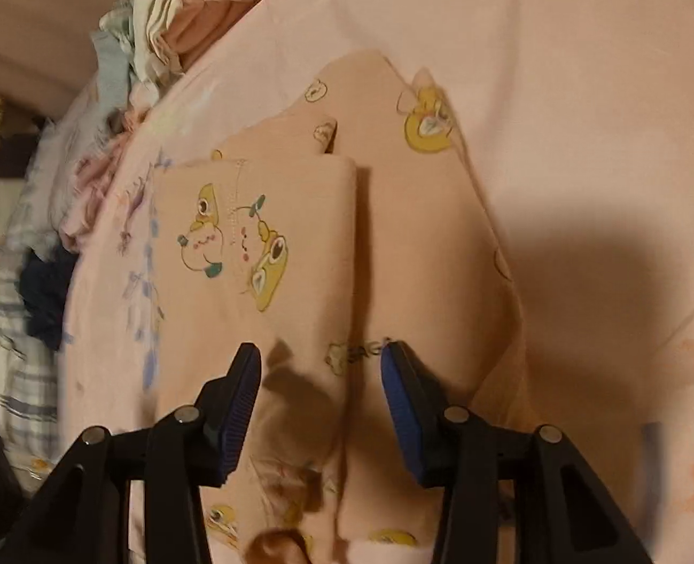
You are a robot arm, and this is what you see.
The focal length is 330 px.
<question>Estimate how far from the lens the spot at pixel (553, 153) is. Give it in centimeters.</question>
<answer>10.1 centimeters</answer>
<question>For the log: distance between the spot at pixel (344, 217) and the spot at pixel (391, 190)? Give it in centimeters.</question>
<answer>2.4 centimeters</answer>
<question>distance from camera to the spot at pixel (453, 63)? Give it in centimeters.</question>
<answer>13.1 centimeters</answer>
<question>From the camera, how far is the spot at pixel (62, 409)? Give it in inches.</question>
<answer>20.4 inches</answer>
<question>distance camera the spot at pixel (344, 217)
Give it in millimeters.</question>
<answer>116 millimeters</answer>
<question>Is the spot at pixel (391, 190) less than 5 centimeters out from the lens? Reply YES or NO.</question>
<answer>NO</answer>
